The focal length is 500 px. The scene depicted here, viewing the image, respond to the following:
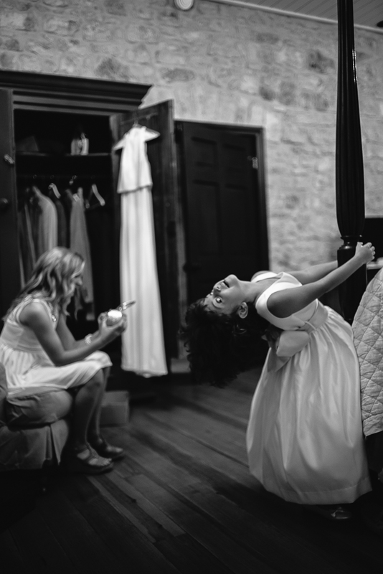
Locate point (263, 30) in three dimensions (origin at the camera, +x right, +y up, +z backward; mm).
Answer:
(729, 2594, -5098)

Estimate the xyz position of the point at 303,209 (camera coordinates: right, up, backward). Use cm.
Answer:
(119, 83, -536)

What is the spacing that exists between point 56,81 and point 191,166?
1.33m

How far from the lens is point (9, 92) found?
3348 mm

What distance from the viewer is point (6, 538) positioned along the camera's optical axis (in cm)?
181

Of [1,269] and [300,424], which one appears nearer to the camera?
[300,424]

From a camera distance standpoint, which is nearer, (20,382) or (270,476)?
(270,476)

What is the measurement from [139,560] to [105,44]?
412 cm

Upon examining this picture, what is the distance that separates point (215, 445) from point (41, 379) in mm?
982

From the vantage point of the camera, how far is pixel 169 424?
10.1 ft

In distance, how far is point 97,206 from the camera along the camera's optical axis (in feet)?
13.0

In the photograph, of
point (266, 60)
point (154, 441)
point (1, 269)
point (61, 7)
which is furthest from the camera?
point (266, 60)

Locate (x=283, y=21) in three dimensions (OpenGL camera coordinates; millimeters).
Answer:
(950, 2731, -5191)

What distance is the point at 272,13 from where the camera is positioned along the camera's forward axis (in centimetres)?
513

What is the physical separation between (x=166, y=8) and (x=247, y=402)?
142 inches

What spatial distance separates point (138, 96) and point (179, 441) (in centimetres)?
253

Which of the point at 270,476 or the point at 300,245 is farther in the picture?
the point at 300,245

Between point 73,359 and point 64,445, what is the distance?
1.29ft

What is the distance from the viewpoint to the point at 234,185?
185 inches

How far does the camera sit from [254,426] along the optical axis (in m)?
2.10

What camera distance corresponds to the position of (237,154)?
4.74 metres

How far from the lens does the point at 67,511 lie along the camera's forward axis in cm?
199

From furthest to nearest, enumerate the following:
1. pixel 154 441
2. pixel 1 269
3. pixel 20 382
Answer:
pixel 1 269 → pixel 154 441 → pixel 20 382
